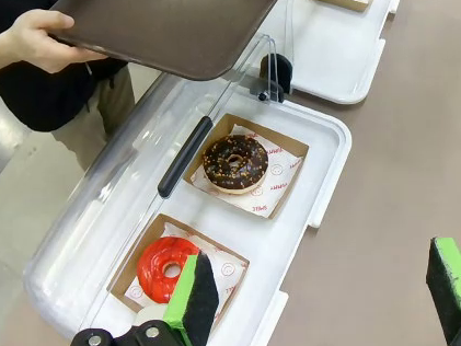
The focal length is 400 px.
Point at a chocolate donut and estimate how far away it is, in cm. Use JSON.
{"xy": [235, 162], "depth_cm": 56.5}
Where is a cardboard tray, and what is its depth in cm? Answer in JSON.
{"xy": [223, 127], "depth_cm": 59.9}
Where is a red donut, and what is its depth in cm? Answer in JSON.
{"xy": [165, 252], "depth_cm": 48.3}
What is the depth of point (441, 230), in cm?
55.0
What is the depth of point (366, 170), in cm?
60.1
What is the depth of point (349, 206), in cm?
56.7
